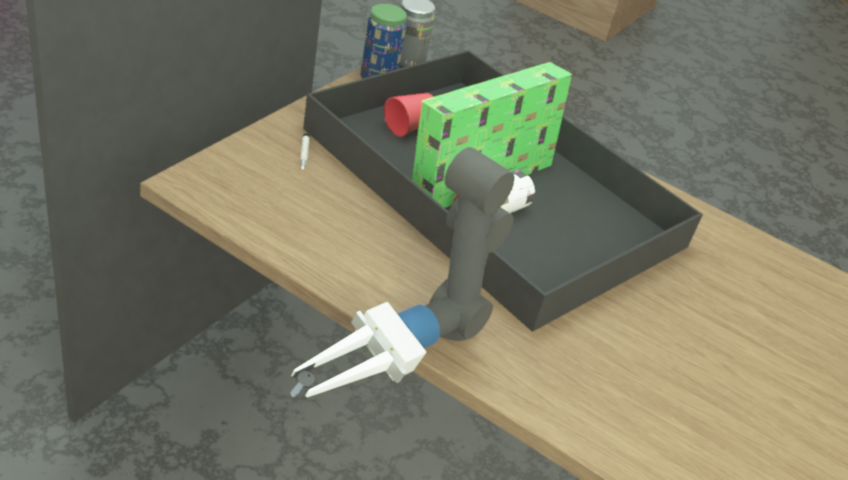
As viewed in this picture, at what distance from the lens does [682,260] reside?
1614 mm

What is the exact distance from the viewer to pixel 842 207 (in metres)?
3.328

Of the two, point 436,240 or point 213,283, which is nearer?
point 436,240

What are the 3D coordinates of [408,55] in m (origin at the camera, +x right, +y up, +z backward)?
(-0.031, 0.371, -1.889)

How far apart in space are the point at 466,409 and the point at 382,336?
1148 millimetres

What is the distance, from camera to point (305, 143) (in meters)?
1.666

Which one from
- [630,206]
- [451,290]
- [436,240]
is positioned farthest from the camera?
[630,206]

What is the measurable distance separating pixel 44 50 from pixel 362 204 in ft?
1.858

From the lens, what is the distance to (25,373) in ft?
7.094

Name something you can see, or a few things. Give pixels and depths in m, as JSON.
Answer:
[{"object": "box", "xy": [492, 125], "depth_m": 1.570}]

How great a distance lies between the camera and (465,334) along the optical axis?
1.295 meters

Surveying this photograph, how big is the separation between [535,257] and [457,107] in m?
0.277

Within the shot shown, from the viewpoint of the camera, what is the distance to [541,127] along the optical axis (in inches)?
65.79

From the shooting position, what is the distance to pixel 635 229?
165.5 cm

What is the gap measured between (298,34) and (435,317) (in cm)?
104.0

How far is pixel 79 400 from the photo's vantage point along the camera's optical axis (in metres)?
2.057

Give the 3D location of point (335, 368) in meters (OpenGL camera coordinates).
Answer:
(-0.220, -0.319, -2.337)

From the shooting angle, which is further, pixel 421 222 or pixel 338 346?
pixel 421 222
